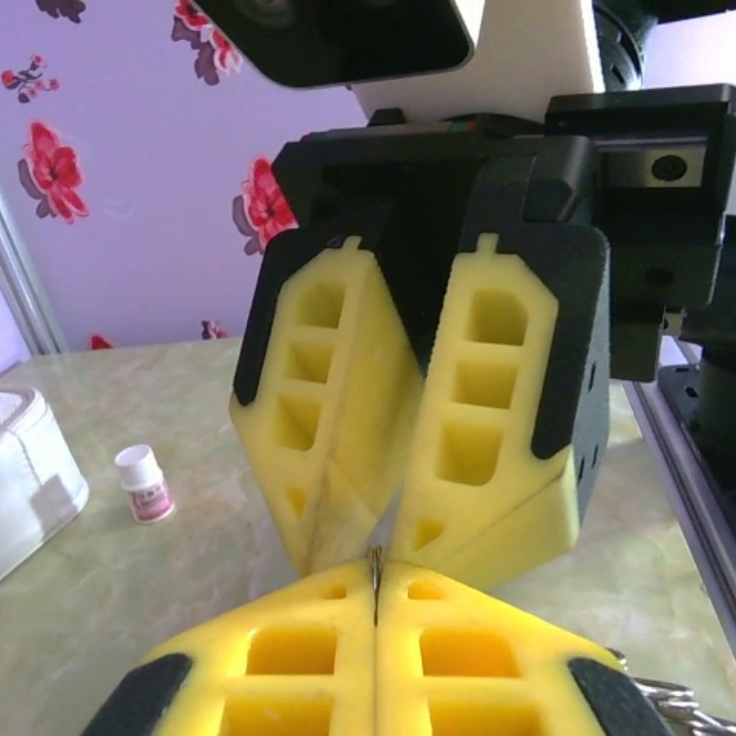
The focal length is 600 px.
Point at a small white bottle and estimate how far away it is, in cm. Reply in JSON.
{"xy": [143, 479], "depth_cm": 41.4}
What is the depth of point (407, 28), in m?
0.10
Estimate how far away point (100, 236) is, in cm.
76.1
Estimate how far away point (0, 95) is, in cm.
69.7
